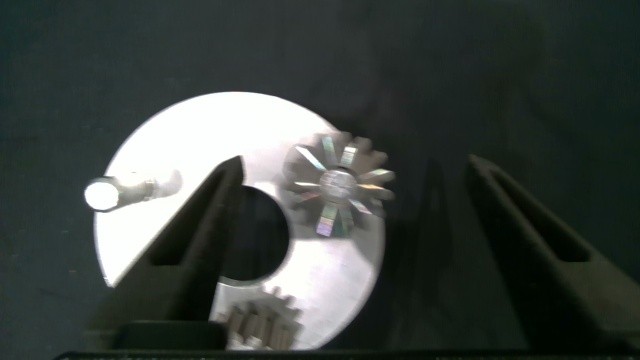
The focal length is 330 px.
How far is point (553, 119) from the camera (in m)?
0.161
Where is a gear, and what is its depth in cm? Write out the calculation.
Position in the image: (263, 326)
Edge pixels: (218, 319), (295, 319)
Size in pixels = 295 − 218 = 77 px
Physical size ≈ 3.8 cm
Depth = focal length × physical size ÷ size in pixels = 330 × 3.8 ÷ 77 = 16.3 cm
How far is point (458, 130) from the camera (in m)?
0.160
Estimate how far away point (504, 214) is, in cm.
9.7
